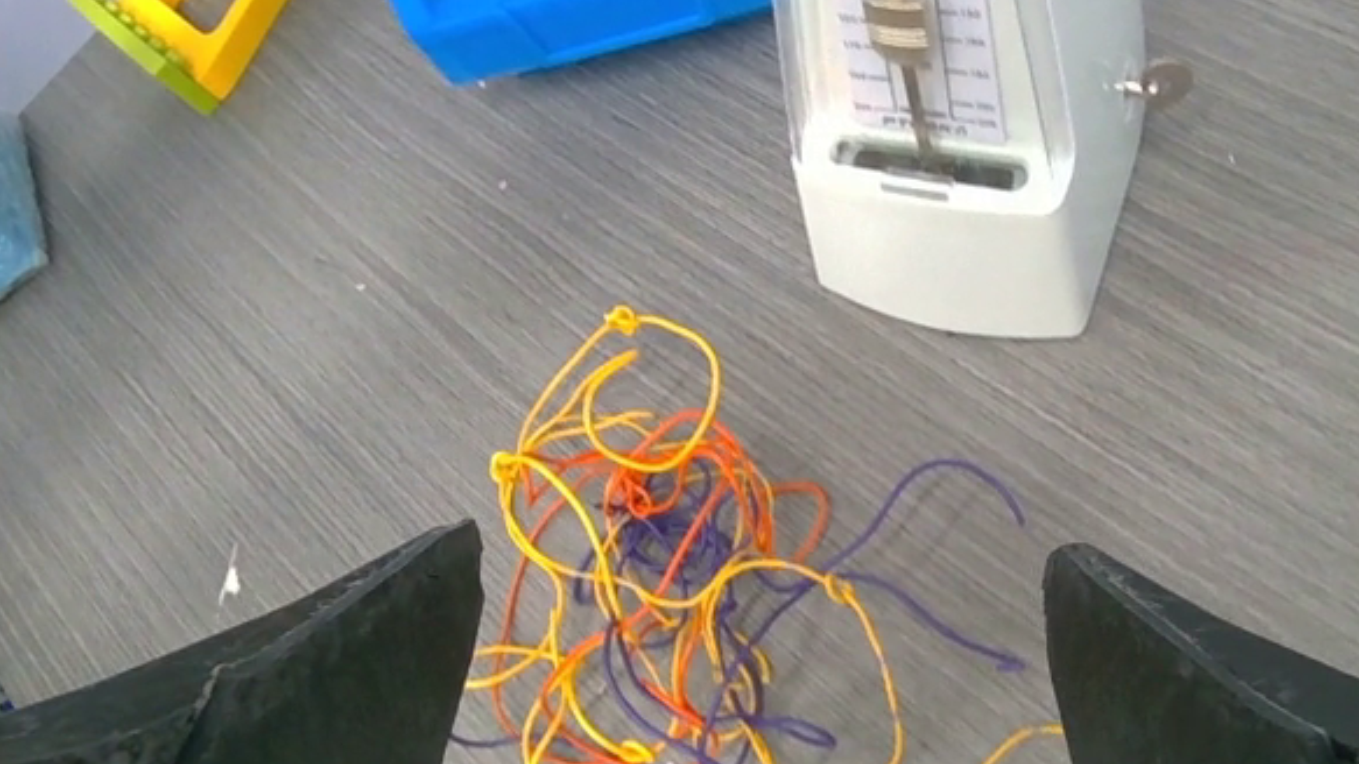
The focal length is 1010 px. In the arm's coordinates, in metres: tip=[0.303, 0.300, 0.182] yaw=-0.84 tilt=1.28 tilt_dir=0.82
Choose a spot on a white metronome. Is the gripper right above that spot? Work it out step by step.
White metronome: pixel (973, 85)
Spot straight below the gripper: (931, 703)
Gap right in the image ≈ 0.033 m
Gap up in the image ≈ 0.137 m
Image right, in the arm's axes = (cos(yaw), sin(yaw)) = (cos(-0.84), sin(-0.84)) = (0.667, -0.745)
Image up, in the arm's axes = (-sin(yaw), cos(yaw)) = (0.745, 0.667)
Move = gap right · image right + gap up · image up = 0.033 · (0.667, -0.745) + 0.137 · (0.745, 0.667) = (0.124, 0.067) m
New position = tip + move = (0.303, 0.300) + (0.124, 0.067) = (0.427, 0.367) m
Length of the move = √(0.124² + 0.067²) = 0.141 m
Lined up (within 0.02 m)? 0.141 ≥ 0.02, so no
